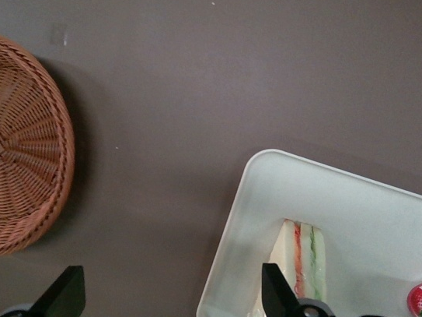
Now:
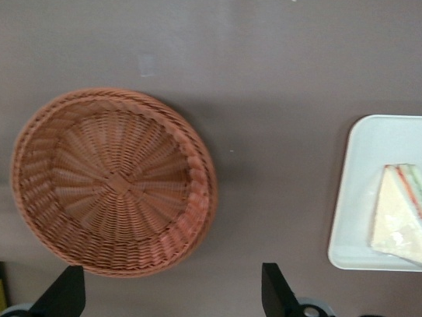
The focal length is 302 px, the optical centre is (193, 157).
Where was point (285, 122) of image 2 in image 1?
[179, 132]
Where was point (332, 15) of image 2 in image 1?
[251, 27]
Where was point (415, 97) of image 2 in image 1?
[332, 145]
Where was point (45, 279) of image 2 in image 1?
out of view
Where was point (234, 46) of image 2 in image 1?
[143, 34]
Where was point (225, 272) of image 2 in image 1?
hidden
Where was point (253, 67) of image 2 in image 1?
[158, 61]
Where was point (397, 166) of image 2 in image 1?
[298, 224]
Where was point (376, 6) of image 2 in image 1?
[301, 29]
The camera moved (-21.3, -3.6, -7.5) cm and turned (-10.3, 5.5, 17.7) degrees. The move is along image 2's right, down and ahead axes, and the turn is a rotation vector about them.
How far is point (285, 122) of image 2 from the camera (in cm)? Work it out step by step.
Same point in image 1: (179, 132)
Lens distortion: small
With the camera's turn undone = (179, 132) rotated by (10.3, -5.5, -17.7) degrees = (133, 87)
Parallax in x = 133 - 285 = -152 px
Pixels from centre = 133 - 193 = -60 px
Depth = (focal length * move right - pixels from centre * move ahead) / parallax = (302 * (-21.3) - (-60) * (-7.5)) / (-152) = (-6432.6 - 450) / (-152) = -6882.6 / (-152) = 45.3 cm
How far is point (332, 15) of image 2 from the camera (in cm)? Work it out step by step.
Same point in image 1: (251, 27)
Lens distortion: small
With the camera's turn undone = (251, 27) rotated by (10.3, -5.5, -17.7) degrees = (171, -50)
Parallax in x = 171 - 332 = -161 px
Pixels from centre = 171 - 193 = -22 px
Depth = (focal length * move right - pixels from centre * move ahead) / parallax = (302 * (-21.3) - (-22) * (-7.5)) / (-161) = (-6432.6 - 165) / (-161) = -6597.6 / (-161) = 41.0 cm
